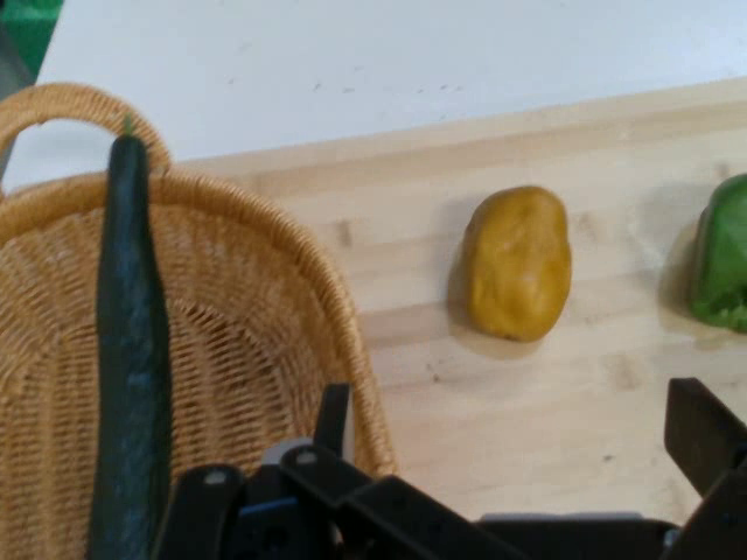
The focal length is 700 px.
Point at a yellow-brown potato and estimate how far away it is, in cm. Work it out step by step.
Position in the image: (518, 264)
Edge pixels: (515, 187), (515, 341)
Span in the image = 341 - 187 = 154 px
Physical span ≈ 9.0 cm
Depth = focal length · physical span / span in the image = 700 · 9.0 / 154 = 40.9 cm
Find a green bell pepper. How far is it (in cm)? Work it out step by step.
Position in the image: (724, 261)
Edge pixels: (717, 188), (717, 326)
Span in the image = 326 - 188 = 138 px
Physical span ≈ 7.7 cm
Depth = focal length · physical span / span in the image = 700 · 7.7 / 138 = 39.1 cm
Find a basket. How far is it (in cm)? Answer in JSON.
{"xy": [257, 338], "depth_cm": 41.2}
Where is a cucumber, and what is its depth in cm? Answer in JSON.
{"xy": [131, 351], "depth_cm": 33.9}
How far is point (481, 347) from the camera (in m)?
0.413
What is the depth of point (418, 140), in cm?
49.6
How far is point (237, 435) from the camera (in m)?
0.384
